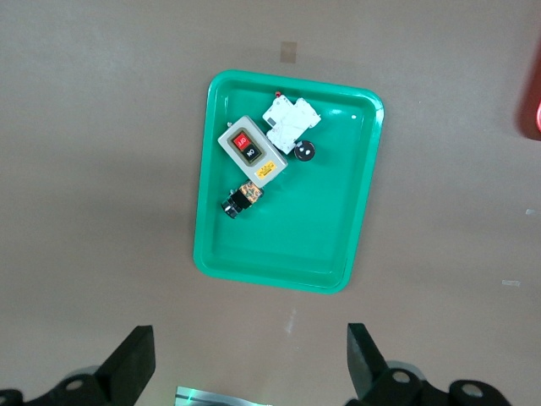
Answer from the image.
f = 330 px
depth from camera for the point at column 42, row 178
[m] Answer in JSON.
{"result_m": 0.555}
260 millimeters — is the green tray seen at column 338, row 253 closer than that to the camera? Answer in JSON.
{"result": false}
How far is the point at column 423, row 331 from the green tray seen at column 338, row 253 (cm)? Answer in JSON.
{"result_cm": 22.3}
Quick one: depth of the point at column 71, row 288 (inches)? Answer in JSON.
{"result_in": 23.8}
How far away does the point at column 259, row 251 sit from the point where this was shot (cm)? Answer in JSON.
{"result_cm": 56.7}
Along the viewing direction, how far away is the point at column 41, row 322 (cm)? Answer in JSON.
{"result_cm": 62.6}
